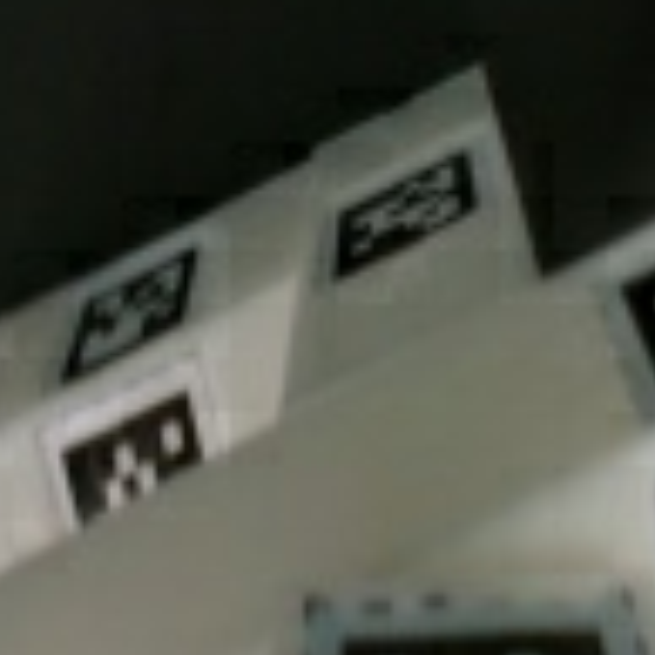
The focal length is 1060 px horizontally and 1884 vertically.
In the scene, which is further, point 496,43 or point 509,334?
point 496,43

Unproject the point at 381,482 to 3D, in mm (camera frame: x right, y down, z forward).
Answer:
(5, 8, 99)

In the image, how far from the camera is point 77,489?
0.16 m

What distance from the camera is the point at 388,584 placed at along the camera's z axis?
90 mm

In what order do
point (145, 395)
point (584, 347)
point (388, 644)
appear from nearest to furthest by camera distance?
point (388, 644)
point (584, 347)
point (145, 395)

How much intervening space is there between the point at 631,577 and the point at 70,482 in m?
0.10

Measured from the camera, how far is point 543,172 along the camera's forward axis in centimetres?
18.4

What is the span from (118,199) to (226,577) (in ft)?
0.32

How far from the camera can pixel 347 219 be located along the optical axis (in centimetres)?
15.6

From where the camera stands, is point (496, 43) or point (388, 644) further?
point (496, 43)

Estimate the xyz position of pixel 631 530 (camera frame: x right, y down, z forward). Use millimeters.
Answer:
(25, 9, 87)

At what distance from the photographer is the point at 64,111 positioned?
186 mm

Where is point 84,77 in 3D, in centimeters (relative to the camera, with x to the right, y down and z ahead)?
(-4.1, -2.4, 18.5)

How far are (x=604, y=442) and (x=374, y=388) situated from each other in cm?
3.0

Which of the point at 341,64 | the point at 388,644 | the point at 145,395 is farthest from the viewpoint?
the point at 341,64

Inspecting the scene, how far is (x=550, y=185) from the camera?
18.4 cm

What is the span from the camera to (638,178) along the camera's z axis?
0.602ft

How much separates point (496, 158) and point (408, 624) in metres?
0.08

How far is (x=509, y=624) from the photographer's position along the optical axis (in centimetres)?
7.9

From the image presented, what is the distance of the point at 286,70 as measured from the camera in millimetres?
183

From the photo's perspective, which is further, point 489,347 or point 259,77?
point 259,77
